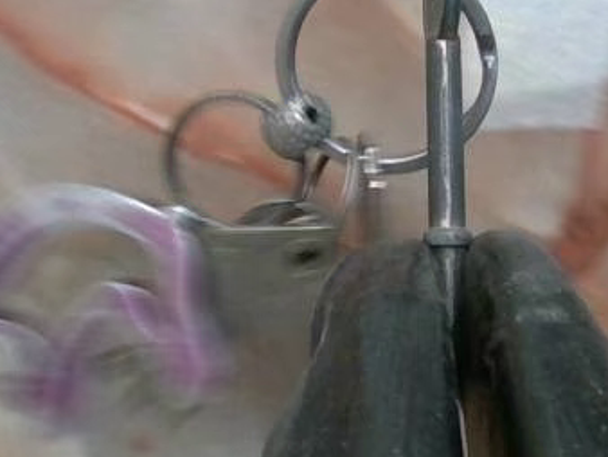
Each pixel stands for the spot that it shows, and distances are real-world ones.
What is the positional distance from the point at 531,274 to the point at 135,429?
0.498ft

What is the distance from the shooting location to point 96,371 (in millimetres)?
192

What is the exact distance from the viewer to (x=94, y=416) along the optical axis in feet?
0.657

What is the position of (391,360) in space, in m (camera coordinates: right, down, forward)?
(0.008, 0.012, 0.066)

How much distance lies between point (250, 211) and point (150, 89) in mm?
35

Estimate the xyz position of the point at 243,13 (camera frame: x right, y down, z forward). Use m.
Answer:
(-0.012, -0.044, 0.149)

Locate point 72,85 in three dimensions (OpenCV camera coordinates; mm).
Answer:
(-47, -30, 156)

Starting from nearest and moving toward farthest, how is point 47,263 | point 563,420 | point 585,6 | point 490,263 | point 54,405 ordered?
point 563,420
point 490,263
point 585,6
point 47,263
point 54,405

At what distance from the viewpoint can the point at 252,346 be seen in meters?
0.190

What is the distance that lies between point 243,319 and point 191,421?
38 mm

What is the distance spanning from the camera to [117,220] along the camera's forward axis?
17.1 centimetres

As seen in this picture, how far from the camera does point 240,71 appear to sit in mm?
155

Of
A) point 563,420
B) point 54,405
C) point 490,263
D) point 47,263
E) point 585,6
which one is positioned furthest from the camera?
point 54,405

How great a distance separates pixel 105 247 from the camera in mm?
174

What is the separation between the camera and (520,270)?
0.257 ft

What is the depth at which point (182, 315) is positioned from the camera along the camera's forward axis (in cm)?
18.5

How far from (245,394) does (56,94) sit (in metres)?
0.091

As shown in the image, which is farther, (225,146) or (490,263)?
(225,146)

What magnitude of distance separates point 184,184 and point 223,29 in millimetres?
36

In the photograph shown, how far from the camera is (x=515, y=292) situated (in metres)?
0.074

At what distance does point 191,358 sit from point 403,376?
135 mm

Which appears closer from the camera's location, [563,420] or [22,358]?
[563,420]

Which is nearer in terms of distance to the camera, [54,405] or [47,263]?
[47,263]
